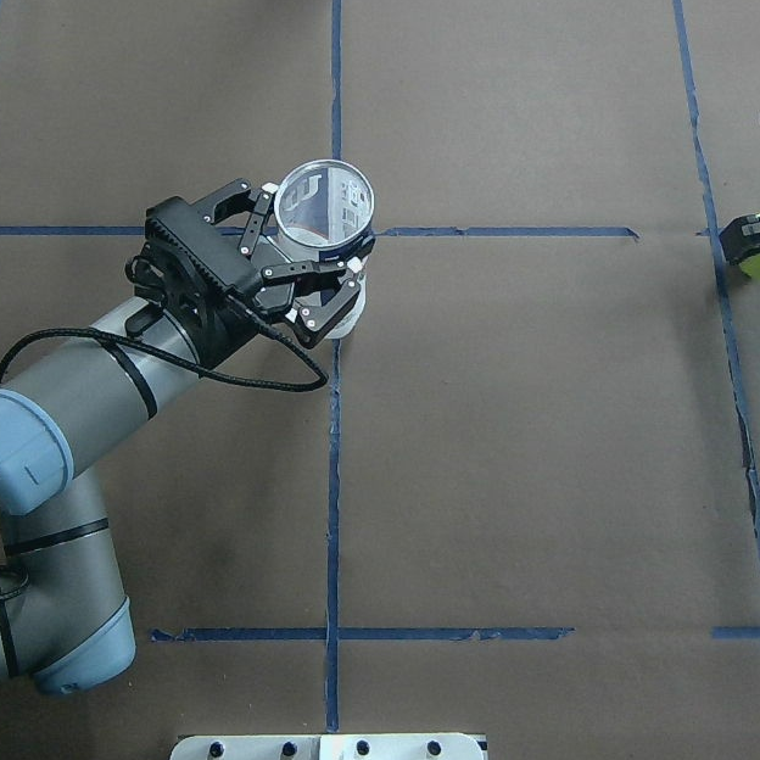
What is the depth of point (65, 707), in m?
0.732
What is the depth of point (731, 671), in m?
0.748
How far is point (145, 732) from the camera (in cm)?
72.8
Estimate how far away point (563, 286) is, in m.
0.878
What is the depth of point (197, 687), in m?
0.738
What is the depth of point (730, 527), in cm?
79.1
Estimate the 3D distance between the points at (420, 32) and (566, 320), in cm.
38.3
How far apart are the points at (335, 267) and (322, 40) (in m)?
0.440
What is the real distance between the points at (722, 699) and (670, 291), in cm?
38.7
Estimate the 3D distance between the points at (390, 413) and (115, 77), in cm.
49.9
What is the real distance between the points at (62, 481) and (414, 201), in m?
0.506
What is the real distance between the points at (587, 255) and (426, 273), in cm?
17.0
